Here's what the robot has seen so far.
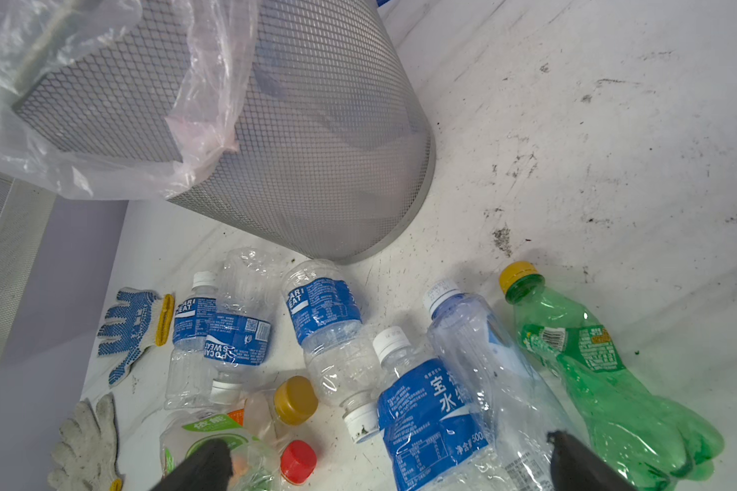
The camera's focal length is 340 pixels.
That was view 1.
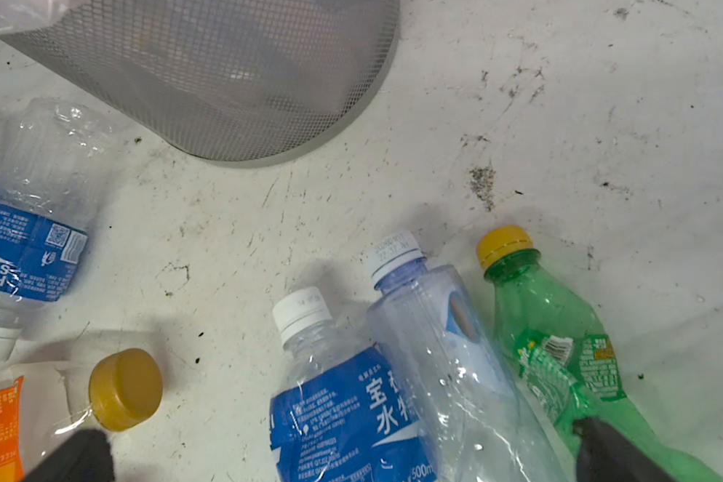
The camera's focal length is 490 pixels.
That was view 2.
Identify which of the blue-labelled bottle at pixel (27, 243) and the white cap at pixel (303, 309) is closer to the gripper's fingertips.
white cap
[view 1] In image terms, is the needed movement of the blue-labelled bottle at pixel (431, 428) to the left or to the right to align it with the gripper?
left
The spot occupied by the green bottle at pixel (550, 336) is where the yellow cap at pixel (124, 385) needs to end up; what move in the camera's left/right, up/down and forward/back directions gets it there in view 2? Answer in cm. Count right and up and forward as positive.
21.6, 4.2, -5.1
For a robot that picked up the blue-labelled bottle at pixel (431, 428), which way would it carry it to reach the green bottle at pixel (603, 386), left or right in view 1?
right
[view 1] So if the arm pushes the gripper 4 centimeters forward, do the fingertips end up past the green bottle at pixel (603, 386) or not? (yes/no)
No
